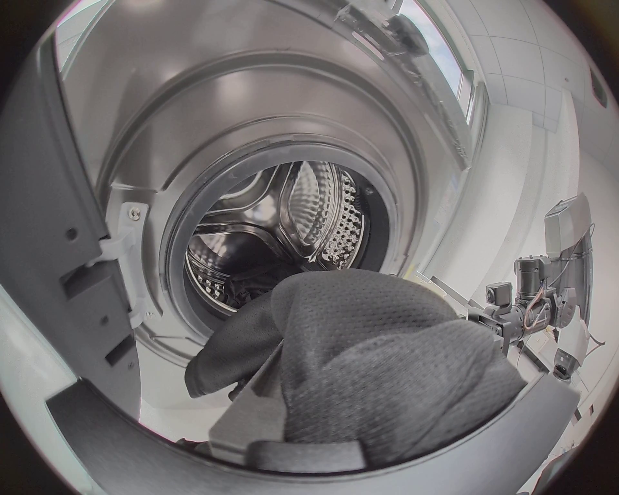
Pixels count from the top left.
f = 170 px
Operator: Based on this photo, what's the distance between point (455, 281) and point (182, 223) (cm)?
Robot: 251.6 centimeters
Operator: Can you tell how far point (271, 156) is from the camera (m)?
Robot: 0.120 meters
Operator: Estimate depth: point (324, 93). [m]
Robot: 0.112 meters
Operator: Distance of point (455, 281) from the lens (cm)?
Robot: 165.1 centimeters
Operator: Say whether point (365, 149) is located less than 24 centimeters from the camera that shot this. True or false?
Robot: True
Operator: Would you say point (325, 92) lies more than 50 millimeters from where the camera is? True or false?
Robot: True
